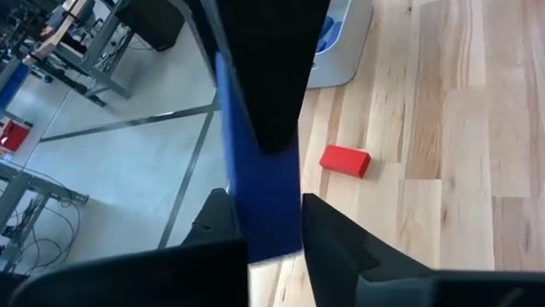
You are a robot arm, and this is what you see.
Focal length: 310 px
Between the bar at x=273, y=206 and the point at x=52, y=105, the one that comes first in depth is the bar at x=273, y=206.
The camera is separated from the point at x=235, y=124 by 0.09 m.
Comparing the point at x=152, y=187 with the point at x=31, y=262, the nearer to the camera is the point at x=152, y=187.
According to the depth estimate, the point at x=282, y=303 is 0.37 m from the camera.
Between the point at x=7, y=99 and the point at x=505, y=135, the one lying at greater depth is the point at x=7, y=99.
